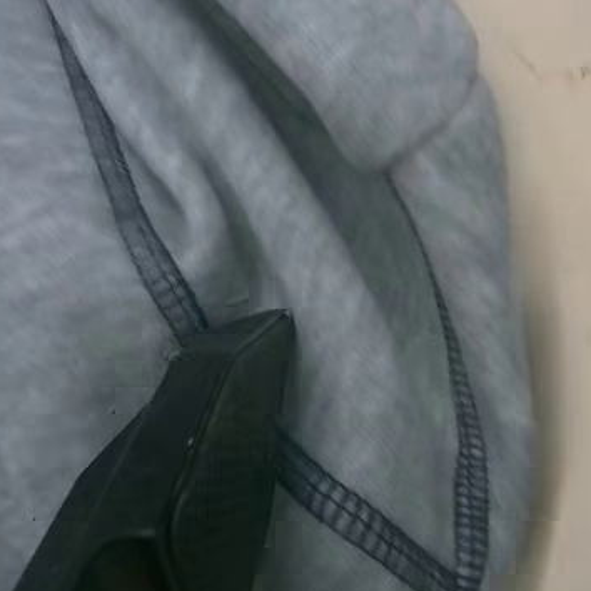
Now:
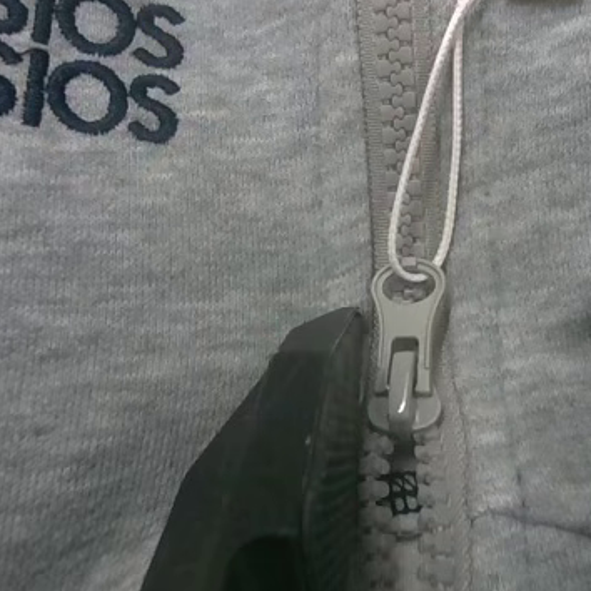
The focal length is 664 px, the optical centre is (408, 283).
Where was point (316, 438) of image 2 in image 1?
on the gripper
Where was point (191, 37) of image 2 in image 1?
out of view
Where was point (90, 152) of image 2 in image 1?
out of view
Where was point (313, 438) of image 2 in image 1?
on the gripper
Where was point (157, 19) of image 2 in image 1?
out of view
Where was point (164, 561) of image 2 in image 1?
on the gripper
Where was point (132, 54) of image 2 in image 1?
out of view
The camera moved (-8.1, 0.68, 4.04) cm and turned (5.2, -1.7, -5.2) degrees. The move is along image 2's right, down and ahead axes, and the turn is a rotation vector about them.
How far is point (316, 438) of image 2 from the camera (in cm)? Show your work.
In image 1: it moves with the camera, so can't triangulate
Depth ~ 7.1 cm
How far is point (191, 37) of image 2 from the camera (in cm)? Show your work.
In image 1: out of view, so can't triangulate
Depth ~ 12.0 cm
